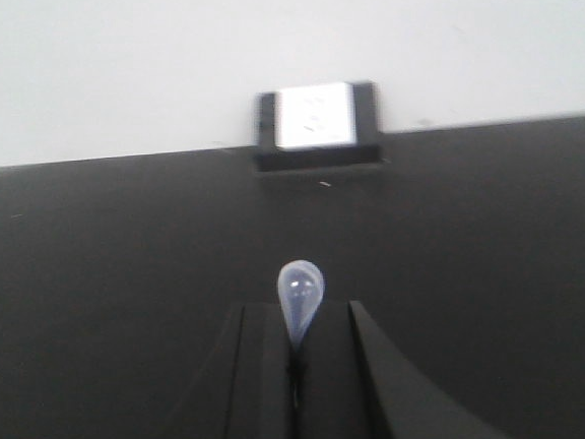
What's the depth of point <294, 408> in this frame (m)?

0.085 m

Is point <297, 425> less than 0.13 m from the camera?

Yes

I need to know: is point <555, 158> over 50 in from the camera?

No

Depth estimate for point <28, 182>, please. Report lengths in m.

0.668 m

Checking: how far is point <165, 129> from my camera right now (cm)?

67.4 cm

